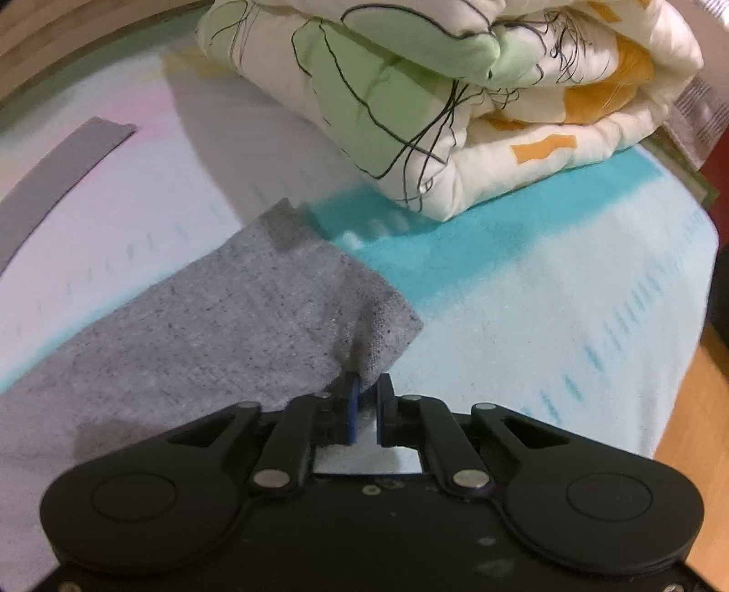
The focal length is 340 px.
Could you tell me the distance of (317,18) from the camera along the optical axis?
0.526 ft

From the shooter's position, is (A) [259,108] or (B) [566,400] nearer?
(B) [566,400]

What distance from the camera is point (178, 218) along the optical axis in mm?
221

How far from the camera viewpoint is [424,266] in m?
0.214

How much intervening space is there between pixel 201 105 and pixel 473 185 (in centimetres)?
33.0

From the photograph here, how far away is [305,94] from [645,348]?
0.325 meters

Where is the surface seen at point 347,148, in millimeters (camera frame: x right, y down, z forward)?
(-18, -99, 205)

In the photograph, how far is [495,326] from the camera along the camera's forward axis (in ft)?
0.647

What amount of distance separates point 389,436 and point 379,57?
18.5 cm

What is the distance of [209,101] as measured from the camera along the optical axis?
322 millimetres

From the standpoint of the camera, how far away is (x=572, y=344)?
0.647 ft

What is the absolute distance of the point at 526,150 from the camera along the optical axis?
0.238 metres

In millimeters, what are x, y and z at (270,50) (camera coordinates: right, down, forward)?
(-86, -206, 213)

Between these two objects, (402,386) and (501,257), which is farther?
(501,257)

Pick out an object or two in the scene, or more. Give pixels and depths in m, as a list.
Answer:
- grey pants (237,328): 0.173 m

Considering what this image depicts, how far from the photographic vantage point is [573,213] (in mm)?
268

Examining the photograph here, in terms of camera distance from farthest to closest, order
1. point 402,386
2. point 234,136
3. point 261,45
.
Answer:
point 234,136, point 261,45, point 402,386

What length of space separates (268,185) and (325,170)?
0.156 feet
